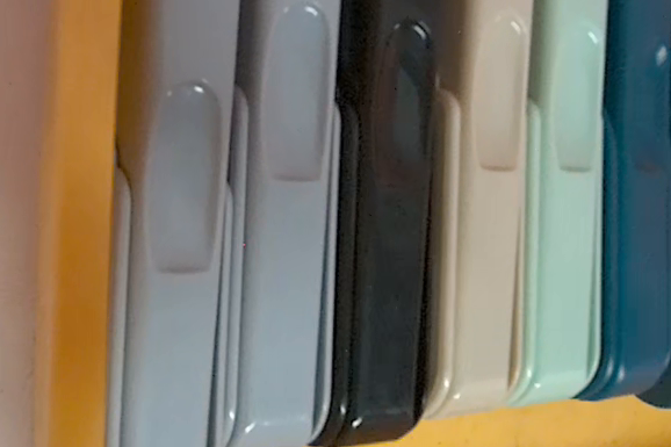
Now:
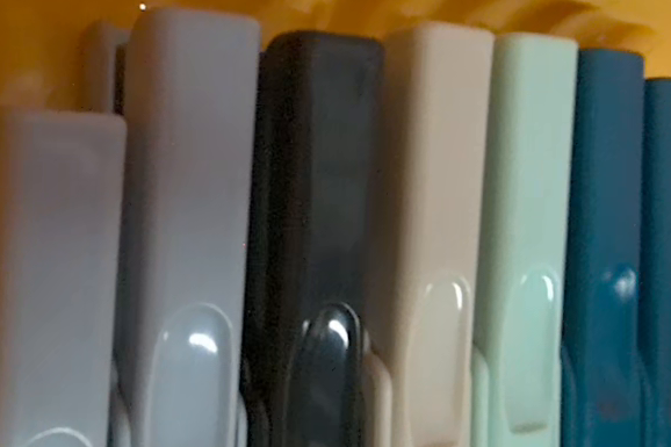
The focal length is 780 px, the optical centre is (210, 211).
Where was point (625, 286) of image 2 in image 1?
[661, 55]
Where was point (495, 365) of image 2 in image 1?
[546, 106]
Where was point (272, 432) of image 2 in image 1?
[362, 130]
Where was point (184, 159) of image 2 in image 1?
out of view
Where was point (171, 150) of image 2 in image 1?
out of view
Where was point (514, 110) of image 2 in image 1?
out of view
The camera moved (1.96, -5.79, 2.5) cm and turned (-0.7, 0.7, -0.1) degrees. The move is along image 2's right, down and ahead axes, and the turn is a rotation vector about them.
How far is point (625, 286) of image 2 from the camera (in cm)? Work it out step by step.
Match in image 1: (661, 55)
Lens distortion: small, but non-square pixels can throw off triangulation
Depth by eye ≈ 18.6 cm
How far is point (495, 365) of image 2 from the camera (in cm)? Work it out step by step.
Match in image 1: (546, 106)
Lens distortion: small, but non-square pixels can throw off triangulation
Depth by eye ≈ 16.9 cm
